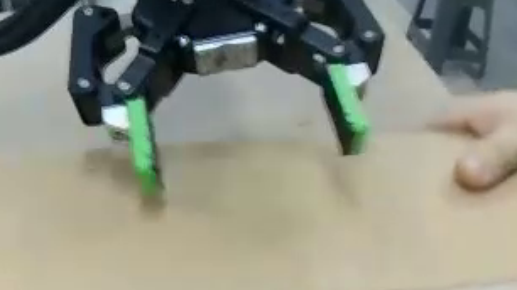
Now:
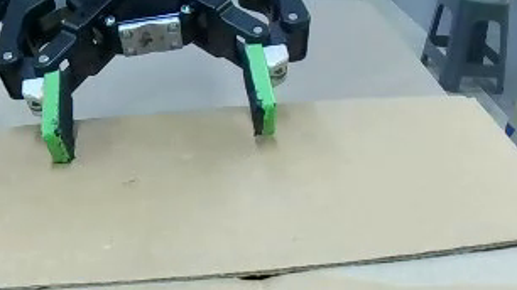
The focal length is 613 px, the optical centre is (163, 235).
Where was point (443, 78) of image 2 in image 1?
[427, 62]
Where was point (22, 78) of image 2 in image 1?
[101, 105]
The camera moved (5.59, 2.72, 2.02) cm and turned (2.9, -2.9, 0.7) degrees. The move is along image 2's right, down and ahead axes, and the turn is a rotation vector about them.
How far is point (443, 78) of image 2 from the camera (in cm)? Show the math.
In image 1: (427, 62)
Lens distortion: too large to triangulate
Depth by eye ≈ 223.6 cm
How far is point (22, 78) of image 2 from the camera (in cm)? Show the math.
In image 1: (101, 105)
Lens distortion: too large to triangulate
Depth by eye ≈ 29.3 cm
